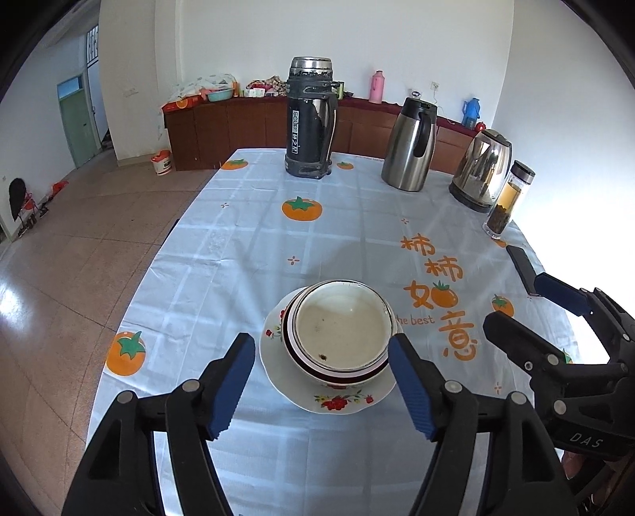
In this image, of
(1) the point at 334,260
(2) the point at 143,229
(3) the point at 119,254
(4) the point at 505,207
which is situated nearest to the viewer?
(1) the point at 334,260

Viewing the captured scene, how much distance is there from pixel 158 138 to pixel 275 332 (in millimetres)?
3091

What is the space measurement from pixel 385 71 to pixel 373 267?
8.108ft

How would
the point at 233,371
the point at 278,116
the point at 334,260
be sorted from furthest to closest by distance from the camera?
the point at 278,116, the point at 334,260, the point at 233,371

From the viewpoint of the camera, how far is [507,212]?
18.85 inches

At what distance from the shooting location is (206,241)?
44.4 centimetres

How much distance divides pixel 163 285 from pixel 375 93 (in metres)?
2.442

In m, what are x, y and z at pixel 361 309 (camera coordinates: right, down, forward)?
(0.049, 0.043, 0.285)

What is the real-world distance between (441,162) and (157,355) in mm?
2649

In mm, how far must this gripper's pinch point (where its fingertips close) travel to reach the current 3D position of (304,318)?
143

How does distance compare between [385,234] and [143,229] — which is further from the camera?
[143,229]

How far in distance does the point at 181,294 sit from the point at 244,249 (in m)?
0.142

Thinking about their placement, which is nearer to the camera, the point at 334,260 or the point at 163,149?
the point at 334,260

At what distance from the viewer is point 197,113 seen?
6.063 ft

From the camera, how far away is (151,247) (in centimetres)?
156.1

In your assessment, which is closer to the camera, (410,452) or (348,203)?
(410,452)

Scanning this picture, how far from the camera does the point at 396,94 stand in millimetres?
1919

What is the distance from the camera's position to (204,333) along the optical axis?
32.1 centimetres

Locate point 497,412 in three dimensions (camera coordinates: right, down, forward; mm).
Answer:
(65, 51, 60)

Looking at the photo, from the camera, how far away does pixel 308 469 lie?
0.215m

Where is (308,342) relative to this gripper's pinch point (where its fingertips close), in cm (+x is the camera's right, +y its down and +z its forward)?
(-1.3, 4.6, 14.9)

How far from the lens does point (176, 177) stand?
228.9 cm

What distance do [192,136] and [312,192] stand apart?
2.383m

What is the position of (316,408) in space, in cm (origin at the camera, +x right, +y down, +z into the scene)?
(-0.4, 14.3, 23.1)

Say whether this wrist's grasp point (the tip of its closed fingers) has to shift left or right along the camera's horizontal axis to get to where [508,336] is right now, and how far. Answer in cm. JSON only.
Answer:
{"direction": "right", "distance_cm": 9.8}

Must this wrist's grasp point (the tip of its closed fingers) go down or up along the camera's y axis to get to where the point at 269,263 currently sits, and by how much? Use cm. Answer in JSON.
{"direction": "up", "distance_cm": 5.1}

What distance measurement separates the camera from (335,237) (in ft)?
1.544
